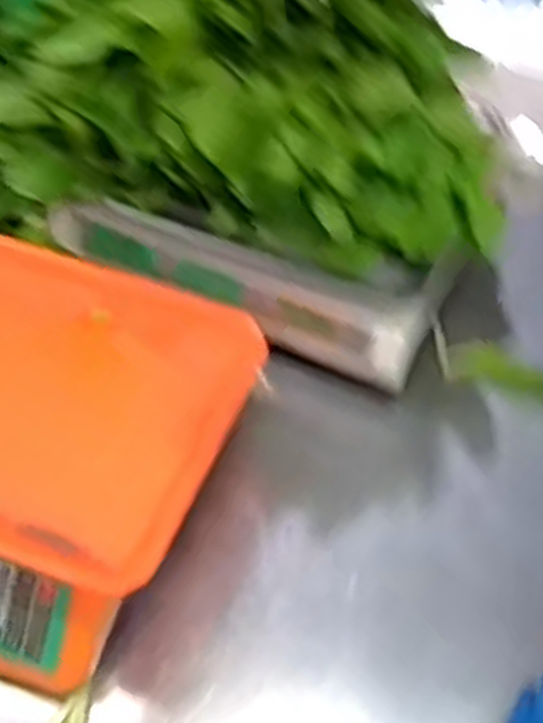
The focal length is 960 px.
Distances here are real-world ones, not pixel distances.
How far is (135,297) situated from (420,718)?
379 mm

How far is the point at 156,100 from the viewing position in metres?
0.732

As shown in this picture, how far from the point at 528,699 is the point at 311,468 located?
0.864ft

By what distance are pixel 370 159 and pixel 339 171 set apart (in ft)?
0.111

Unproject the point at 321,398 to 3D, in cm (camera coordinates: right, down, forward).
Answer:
(4.4, 3.2, 82.3)

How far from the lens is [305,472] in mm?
791

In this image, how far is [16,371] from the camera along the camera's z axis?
734 millimetres

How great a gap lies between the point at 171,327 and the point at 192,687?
26.9cm

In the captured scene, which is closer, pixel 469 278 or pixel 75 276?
pixel 75 276

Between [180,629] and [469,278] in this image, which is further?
[469,278]

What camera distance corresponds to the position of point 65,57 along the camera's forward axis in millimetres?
749

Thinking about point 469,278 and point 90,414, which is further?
point 469,278

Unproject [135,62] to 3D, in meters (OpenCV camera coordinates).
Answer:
(-0.100, -0.220, 0.732)

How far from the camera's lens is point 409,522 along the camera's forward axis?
30.04 inches

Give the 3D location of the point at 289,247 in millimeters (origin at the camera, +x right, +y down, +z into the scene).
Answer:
(15, -91, 780)

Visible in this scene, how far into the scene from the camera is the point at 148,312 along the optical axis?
740 mm

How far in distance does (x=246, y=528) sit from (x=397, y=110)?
0.342 meters

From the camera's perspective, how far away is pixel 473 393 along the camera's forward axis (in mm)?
819

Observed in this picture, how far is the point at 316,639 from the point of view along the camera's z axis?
720mm

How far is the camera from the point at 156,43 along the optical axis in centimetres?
71.0

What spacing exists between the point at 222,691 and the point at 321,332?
299 millimetres
